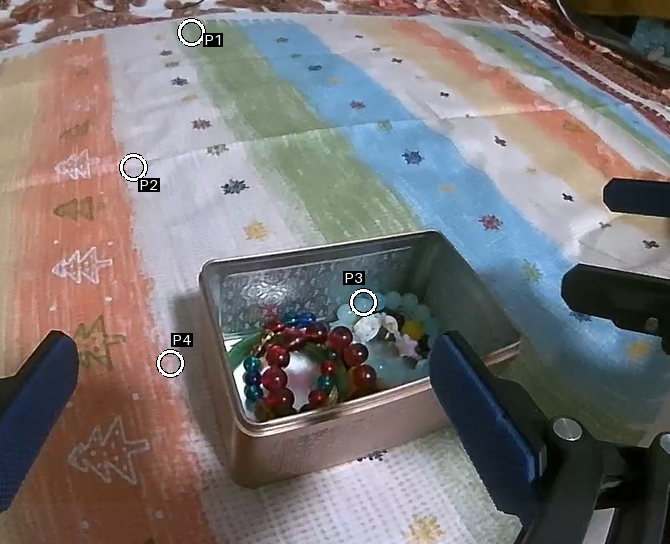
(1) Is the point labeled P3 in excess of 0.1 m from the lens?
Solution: Yes.
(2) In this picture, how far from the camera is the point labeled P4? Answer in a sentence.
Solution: Measured from the camera, the point labeled P4 is 0.231 m away.
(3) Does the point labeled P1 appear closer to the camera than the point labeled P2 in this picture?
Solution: No.
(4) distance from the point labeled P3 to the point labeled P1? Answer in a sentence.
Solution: The point labeled P3 and the point labeled P1 are 0.568 m apart.
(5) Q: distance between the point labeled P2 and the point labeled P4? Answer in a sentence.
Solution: The segment joining the point labeled P2 and the point labeled P4 has a length of 0.208 m.
